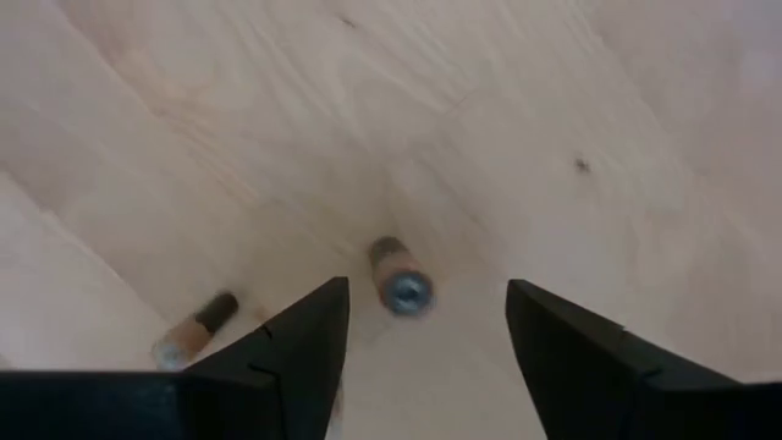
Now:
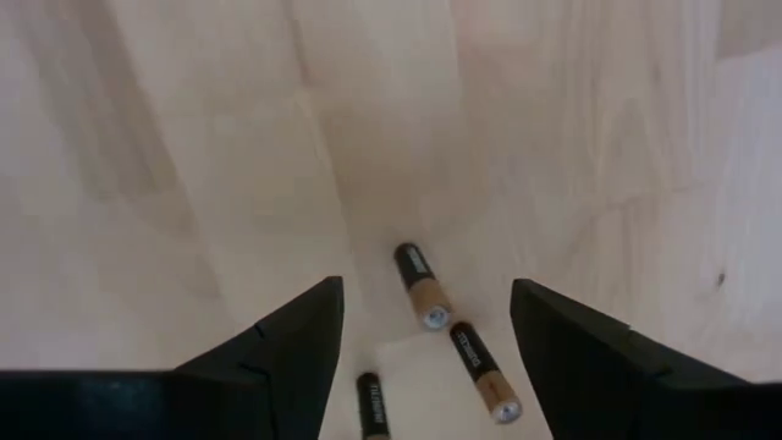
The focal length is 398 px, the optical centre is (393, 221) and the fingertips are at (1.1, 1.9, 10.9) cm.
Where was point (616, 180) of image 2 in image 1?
[385, 133]
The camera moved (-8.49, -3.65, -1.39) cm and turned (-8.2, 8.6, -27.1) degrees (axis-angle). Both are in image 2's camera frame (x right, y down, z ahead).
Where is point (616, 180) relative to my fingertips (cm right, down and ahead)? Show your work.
In image 1: (385, 133)
Lens distortion: small
Corrected for the turn = (385, 133) rotated by (8.2, -8.6, 27.1) degrees = (382, 64)
Shift in x = 382 - 616 = -234 px
Pixels from centre = 382 - 393 = -11 px
Depth = (focal length · move right - pixels from centre · move ahead) / shift = (398 · (-8.49) - (-11) · (-1.39)) / (-234) = (-3379.02 - 15.29) / (-234) = -3394.31 / (-234) = 14.5 cm
Right of the camera = (x - centre x) · depth / focal length = (616 - 393) · 14.5 / 398 = 8.1 cm
Down from the camera = (y - centre y) · depth / focal length = (180 - 221) · 14.5 / 398 = -1.5 cm
Offset = (right, down, depth) - fingertips = (8.1, -1.5, 14.5) - (1.1, 1.9, 10.9) = (7.0, -3.4, 3.6) cm
Between the fingers? no
